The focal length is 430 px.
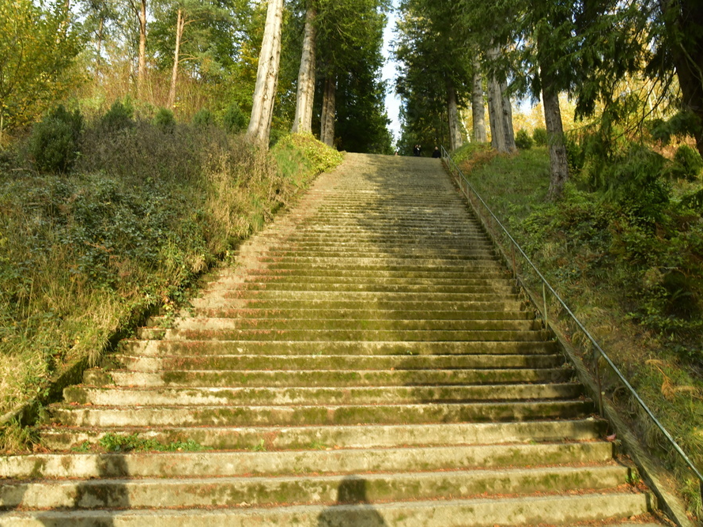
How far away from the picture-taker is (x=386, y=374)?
557 cm

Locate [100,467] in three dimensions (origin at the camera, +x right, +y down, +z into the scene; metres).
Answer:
(-2.38, 1.94, 4.02)

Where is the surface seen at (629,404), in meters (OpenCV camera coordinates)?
(3.20, 1.62, 5.12)

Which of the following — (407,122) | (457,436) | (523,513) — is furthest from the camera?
(407,122)

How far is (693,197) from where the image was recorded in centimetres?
605

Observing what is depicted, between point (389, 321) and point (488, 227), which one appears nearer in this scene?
point (389, 321)

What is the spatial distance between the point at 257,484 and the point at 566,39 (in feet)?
23.8

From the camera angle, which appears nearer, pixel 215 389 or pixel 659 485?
pixel 659 485

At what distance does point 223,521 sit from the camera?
3635mm

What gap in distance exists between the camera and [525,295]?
7.62 metres

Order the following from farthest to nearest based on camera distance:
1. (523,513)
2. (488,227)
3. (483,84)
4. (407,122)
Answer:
(407,122)
(483,84)
(488,227)
(523,513)

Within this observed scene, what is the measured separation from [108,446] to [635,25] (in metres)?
8.07

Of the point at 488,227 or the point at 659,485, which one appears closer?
the point at 659,485

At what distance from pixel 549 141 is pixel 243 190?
22.0 feet

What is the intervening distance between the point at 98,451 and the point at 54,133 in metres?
8.05

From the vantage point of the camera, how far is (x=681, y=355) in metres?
5.54

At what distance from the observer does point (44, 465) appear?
397 centimetres

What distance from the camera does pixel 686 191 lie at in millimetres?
10269

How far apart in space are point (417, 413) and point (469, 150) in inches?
649

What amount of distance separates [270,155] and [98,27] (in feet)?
58.1

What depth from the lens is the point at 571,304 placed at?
272 inches

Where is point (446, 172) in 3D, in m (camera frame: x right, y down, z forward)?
(3.98, -3.84, 18.44)

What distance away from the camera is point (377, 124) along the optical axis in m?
32.0
